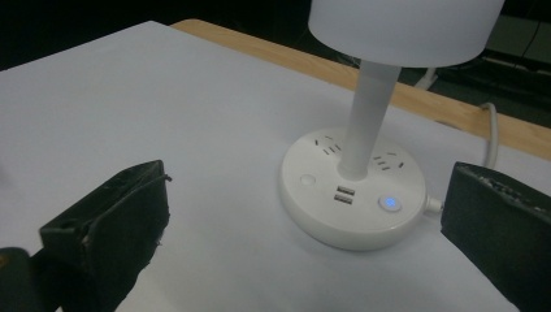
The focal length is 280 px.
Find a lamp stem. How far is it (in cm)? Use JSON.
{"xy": [377, 78], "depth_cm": 16.4}
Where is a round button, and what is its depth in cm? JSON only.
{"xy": [389, 203], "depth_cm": 20.5}
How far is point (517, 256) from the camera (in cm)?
6.5
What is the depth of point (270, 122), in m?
0.322
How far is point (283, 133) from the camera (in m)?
0.309
